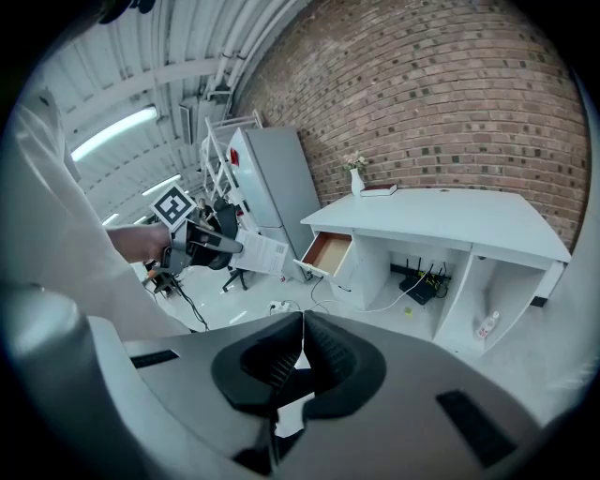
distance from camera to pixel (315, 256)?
1043 mm
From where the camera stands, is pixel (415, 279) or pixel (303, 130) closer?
pixel (415, 279)
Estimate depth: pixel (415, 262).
1007 mm
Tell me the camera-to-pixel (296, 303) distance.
1392 mm
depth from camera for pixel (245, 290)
1853 mm
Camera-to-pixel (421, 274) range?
1008 mm
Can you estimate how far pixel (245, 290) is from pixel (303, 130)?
2097 mm
